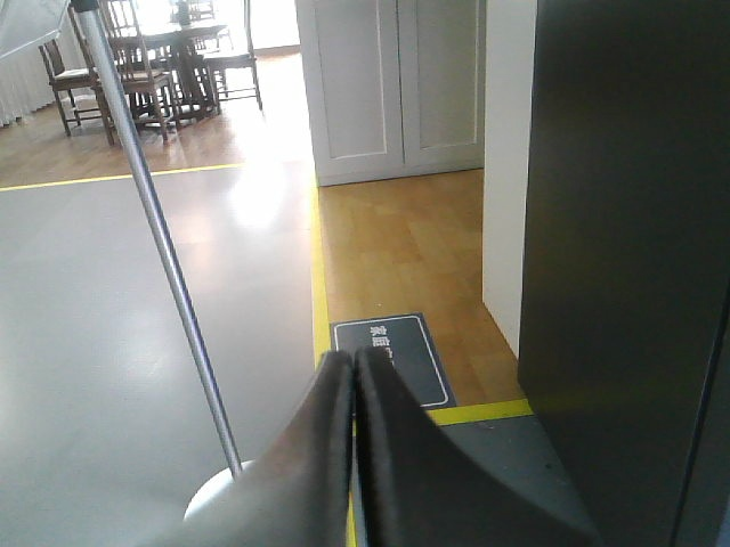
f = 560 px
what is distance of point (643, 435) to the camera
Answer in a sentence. Point (643, 435) appears at a camera distance of 84 cm.
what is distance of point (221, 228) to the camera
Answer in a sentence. Point (221, 228) appears at a camera distance of 254 cm.
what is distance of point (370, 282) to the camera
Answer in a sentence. Point (370, 282) appears at a camera distance of 198 cm.
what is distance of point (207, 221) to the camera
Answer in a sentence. Point (207, 221) appears at a camera distance of 263 cm.
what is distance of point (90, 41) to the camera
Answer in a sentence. Point (90, 41) appears at a camera distance of 72 cm.
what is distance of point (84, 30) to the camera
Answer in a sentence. Point (84, 30) appears at a camera distance of 72 cm.
